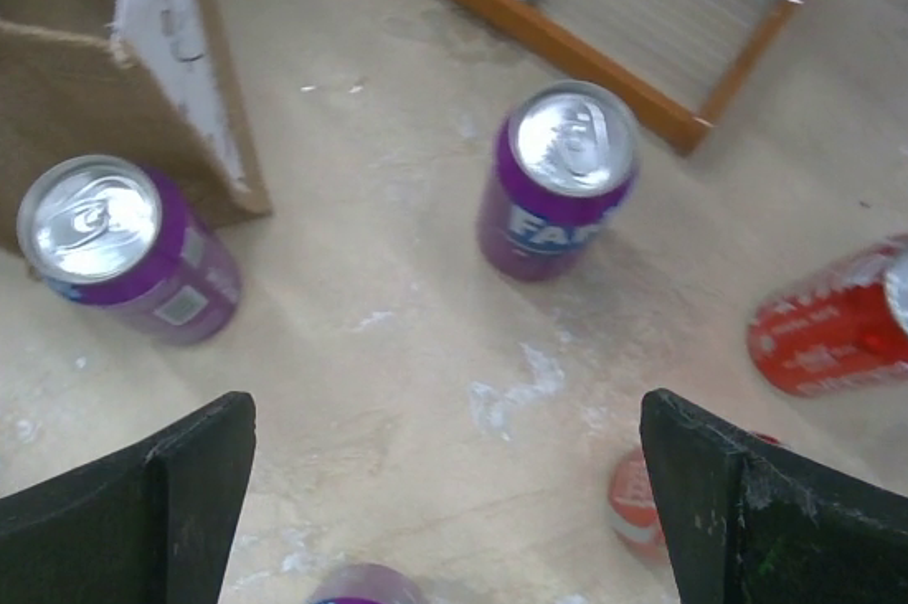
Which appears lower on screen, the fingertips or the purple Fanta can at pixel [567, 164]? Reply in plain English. In the shot, the fingertips appear lower than the purple Fanta can at pixel [567, 164].
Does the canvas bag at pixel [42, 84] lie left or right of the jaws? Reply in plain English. To center on the canvas bag, the arm must translate left.
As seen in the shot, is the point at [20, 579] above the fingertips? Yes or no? No.
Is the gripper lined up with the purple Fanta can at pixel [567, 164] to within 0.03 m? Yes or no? no
